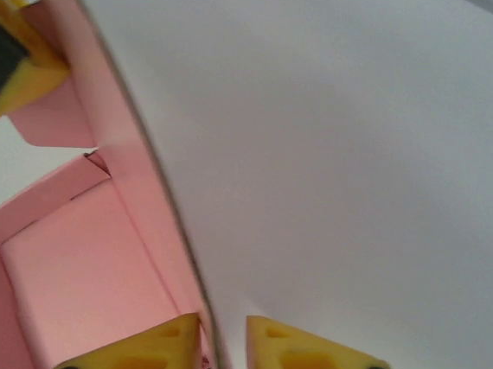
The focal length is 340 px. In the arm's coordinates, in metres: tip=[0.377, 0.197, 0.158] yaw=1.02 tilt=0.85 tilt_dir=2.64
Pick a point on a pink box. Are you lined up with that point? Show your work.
Pink box: at (78, 265)
Going straight down, the gripper lands at: (240, 335)
Gap right in the image ≈ -0.113 m
Gap up in the image ≈ 0.047 m
Image right, in the arm's axes = (cos(yaw), sin(yaw)) = (cos(1.02), sin(1.02)) = (0.523, 0.852)
Image up, in the arm's axes = (-sin(yaw), cos(yaw)) = (-0.852, 0.523)
Move = gap right * image right + gap up * image up = -0.113 * (0.523, 0.852) + 0.047 * (-0.852, 0.523) = (-0.099, -0.072) m
New position = tip + move = (0.377, 0.197) + (-0.099, -0.072) = (0.278, 0.125) m
Distance to move = sqrt((-0.099)^2 + (-0.072)^2) = 0.122 m
Lined up (within 0.02 m)? 0.122 >= 0.02, so no
